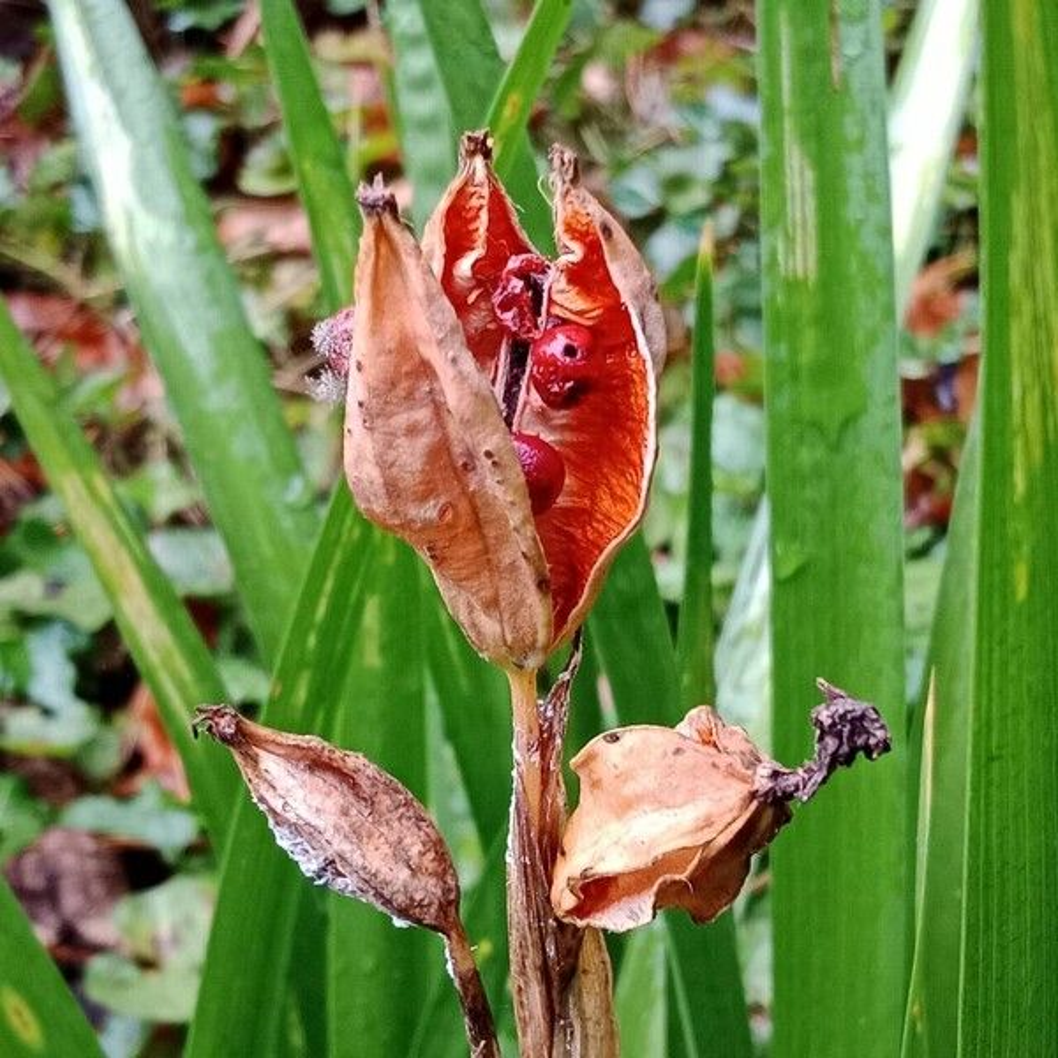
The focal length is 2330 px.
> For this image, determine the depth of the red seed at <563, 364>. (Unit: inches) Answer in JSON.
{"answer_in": 9.8}
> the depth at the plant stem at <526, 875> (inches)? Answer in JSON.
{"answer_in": 9.8}
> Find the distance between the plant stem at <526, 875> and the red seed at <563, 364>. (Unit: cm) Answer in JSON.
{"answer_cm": 5.5}
